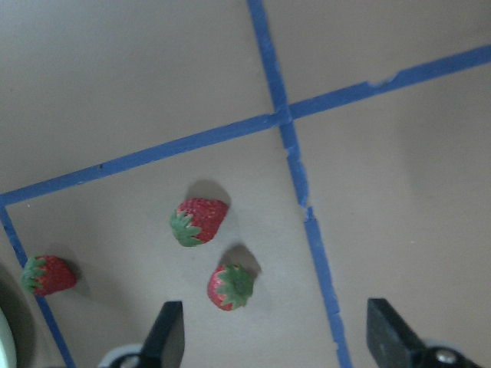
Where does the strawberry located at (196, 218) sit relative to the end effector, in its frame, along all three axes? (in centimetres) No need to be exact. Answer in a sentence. The move that takes the tool tip to the strawberry located at (196, 218), in its own frame, is 5cm left, 3cm up and 8cm forward.
